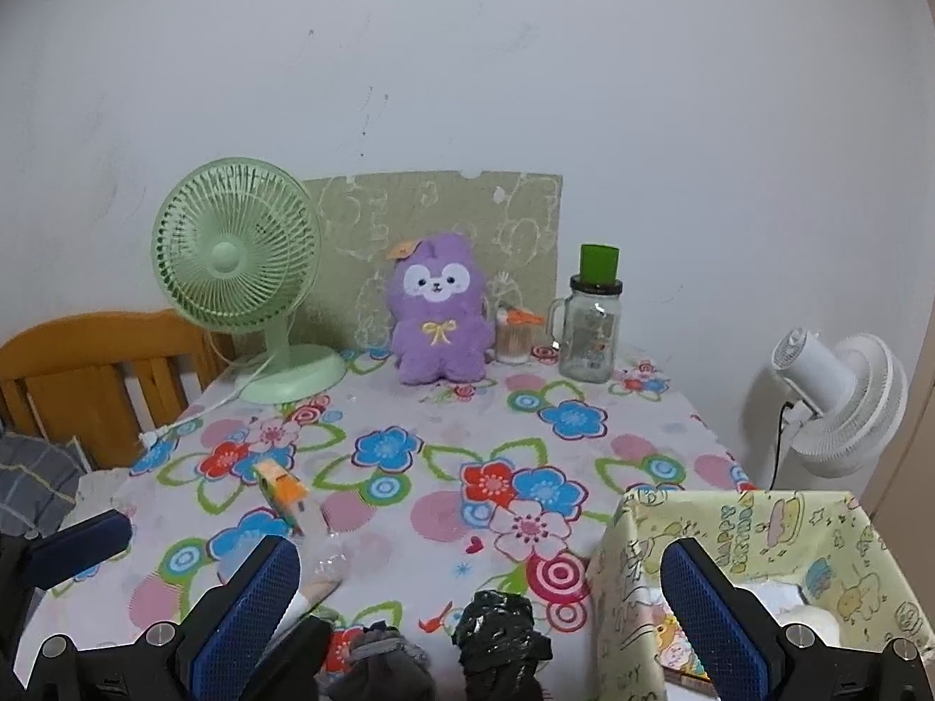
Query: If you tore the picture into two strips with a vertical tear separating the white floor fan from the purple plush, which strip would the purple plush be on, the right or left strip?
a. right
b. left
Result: b. left
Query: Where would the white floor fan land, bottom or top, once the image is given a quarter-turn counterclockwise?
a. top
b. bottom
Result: a. top
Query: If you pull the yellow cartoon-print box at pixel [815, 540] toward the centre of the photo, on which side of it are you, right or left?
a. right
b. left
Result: b. left
